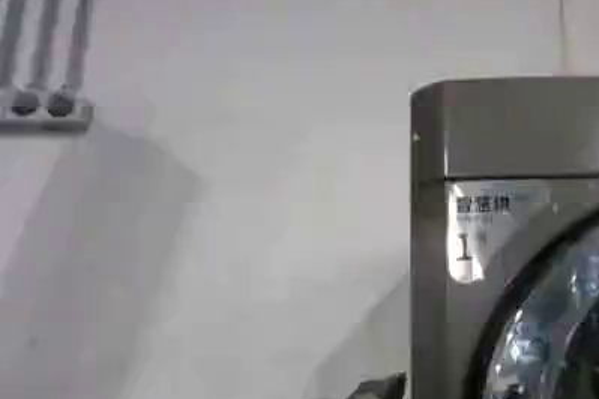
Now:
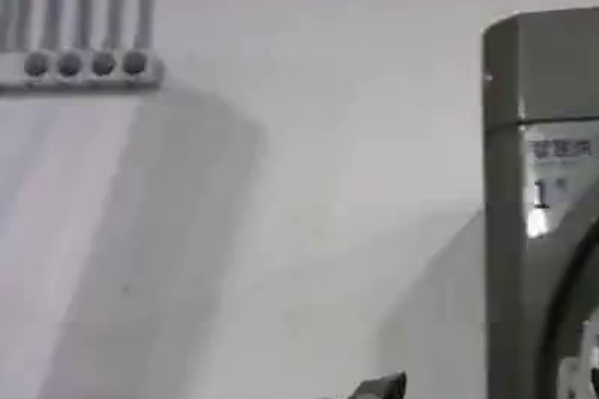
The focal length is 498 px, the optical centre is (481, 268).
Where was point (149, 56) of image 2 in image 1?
[77, 98]
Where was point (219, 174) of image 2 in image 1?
[149, 220]
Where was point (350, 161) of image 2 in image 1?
[288, 208]
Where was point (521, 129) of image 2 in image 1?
[446, 185]
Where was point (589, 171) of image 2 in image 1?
[507, 226]
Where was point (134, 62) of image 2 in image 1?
[60, 103]
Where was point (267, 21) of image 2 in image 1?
[208, 70]
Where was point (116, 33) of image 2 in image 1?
[42, 75]
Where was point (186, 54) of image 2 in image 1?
[119, 98]
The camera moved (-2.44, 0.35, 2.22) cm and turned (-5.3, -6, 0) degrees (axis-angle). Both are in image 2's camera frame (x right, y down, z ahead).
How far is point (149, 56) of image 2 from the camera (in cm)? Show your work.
Same point in image 1: (77, 98)
Lens distortion: small
Corrected for the turn = (77, 98) rotated by (5.3, 6, 0) degrees = (145, 60)
Disparity in x = 145 - 149 = -4 px, too small to triangulate
Depth ~ 135.5 cm
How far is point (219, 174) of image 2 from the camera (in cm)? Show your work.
Same point in image 1: (149, 220)
Lens distortion: small
Corrected for the turn = (149, 220) rotated by (5.3, 6, 0) degrees = (216, 177)
Disparity in x = 216 - 219 = -3 px, too small to triangulate
Depth ~ 131.7 cm
